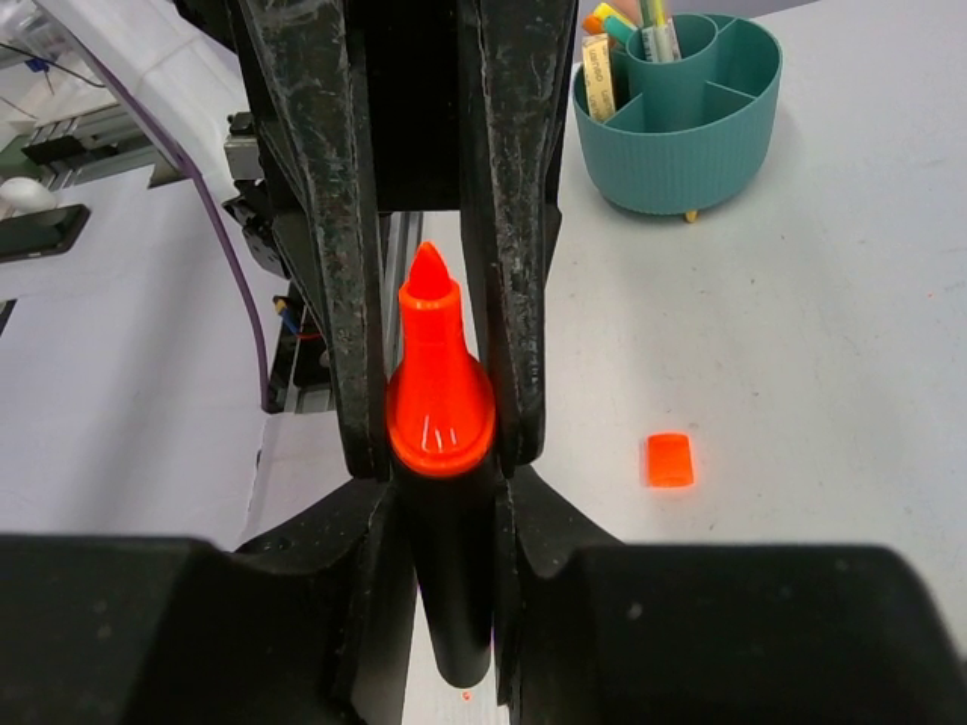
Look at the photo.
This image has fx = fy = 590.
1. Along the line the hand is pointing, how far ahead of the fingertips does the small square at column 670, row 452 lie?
The small square at column 670, row 452: 11.2 cm.
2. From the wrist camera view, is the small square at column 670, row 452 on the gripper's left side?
No
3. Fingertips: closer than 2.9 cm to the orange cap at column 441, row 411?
No
